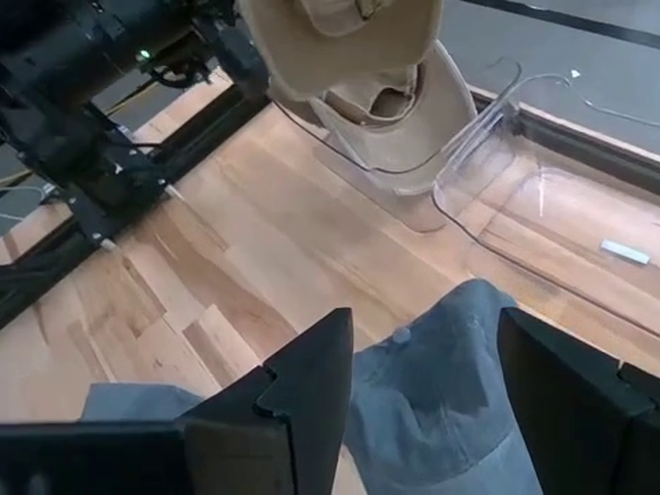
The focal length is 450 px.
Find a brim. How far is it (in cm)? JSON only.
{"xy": [396, 149], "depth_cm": 46.8}
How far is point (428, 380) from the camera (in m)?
0.37
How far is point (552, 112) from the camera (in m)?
0.48
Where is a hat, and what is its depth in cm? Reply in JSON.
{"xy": [432, 439], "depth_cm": 30.3}
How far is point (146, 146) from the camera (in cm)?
64.3
